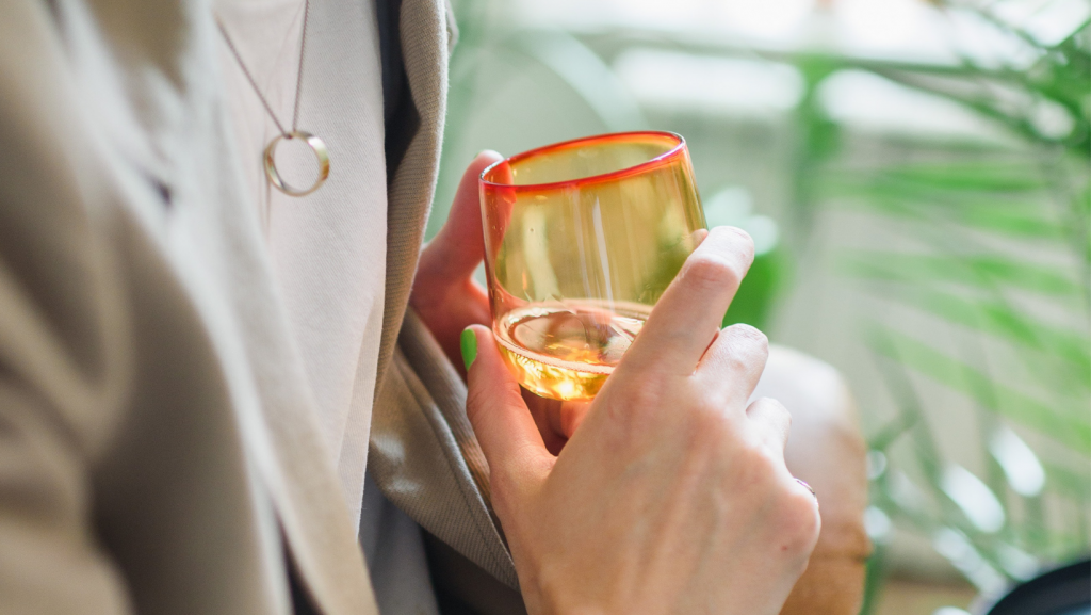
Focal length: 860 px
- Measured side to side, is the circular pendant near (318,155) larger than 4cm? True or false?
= False
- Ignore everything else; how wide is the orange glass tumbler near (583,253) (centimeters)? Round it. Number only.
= 8
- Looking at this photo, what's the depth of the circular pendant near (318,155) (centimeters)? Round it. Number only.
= 29
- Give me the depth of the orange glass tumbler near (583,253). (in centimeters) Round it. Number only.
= 31
